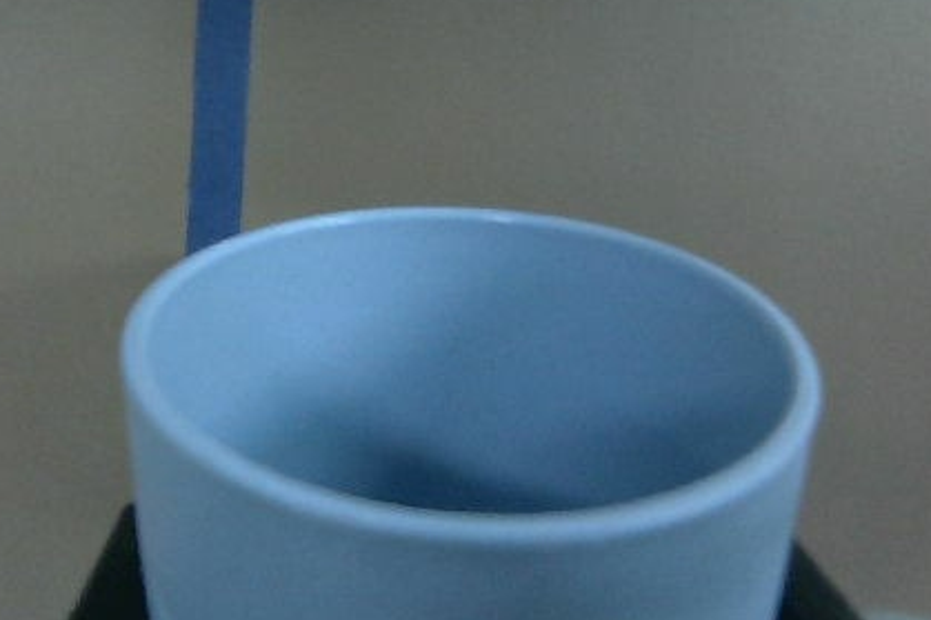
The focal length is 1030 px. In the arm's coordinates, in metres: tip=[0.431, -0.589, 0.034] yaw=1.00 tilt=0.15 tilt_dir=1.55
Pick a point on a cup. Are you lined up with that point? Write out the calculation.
Cup: pixel (461, 452)
Spot straight below the gripper: (436, 537)
Offset right in the image ≈ 0.004 m
Offset up in the image ≈ 0.014 m
Image right, in the arm's axes = (cos(yaw), sin(yaw)) = (cos(1.00), sin(1.00)) = (0.540, 0.841)
Image up, in the arm's axes = (-sin(yaw), cos(yaw)) = (-0.841, 0.540)
Move = offset right × image right + offset up × image up = 0.004 × (0.540, 0.841) + 0.014 × (-0.841, 0.540) = (-0.010, 0.011) m
New position = tip + move = (0.431, -0.589) + (-0.010, 0.011) = (0.421, -0.578) m
Length of the move = √((-0.010)² + 0.011²) = 0.015 m
Lined up (within 0.02 m)? 0.015 < 0.02, so yes
